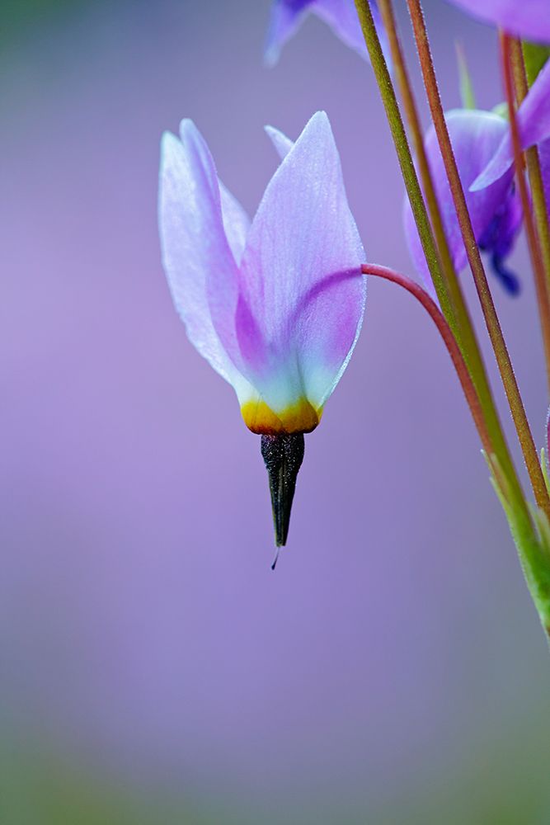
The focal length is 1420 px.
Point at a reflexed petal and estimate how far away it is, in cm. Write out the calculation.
Location: (303, 275)
Opposite edges: (290, 404), (317, 112)
Size in pixels = sqrt((317 - 290)**2 + (404 - 112)**2) = 293 px
True size ~ 1.8 cm
Distance = focal length * true size / size in pixels = 1420 * 1.8 / 293 = 8.7 cm
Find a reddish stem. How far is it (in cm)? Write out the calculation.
Location: (447, 342)
Opposite edges: (386, 266), (491, 454)
Size in pixels = sqrt((491 - 386)**2 + (454 - 266)**2) = 215 px
True size ~ 1.3 cm
Distance = focal length * true size / size in pixels = 1420 * 1.3 / 215 = 8.6 cm
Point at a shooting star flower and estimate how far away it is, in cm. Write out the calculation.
Location: (268, 287)
Opposite edges: (268, 129), (284, 541)
Size in pixels = sqrt((284 - 268)**2 + (541 - 129)**2) = 412 px
True size ~ 2.6 cm
Distance = focal length * true size / size in pixels = 1420 * 2.6 / 412 = 9.0 cm
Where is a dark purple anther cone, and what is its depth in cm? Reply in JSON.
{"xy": [282, 477], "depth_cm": 9.1}
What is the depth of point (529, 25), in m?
0.073
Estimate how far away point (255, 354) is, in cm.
9.0
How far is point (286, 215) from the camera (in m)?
0.087
